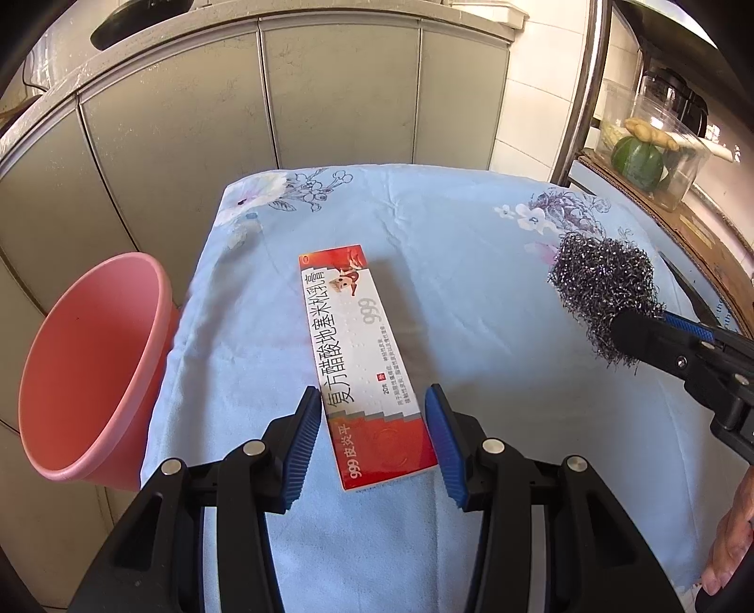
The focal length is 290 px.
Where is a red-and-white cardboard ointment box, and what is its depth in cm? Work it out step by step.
Position in the image: (364, 358)
Opposite edges: (317, 375), (399, 353)
Span in the image = √((399 − 317)² + (375 − 353)²) = 85 px
True span ≈ 3.9 cm
Depth = focal length × true span ÷ span in the image = 290 × 3.9 ÷ 85 = 13.3 cm
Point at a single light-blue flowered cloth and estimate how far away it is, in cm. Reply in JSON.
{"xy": [447, 227], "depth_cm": 23.7}
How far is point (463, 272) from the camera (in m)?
0.21
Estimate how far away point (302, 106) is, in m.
0.51
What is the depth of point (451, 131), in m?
0.76
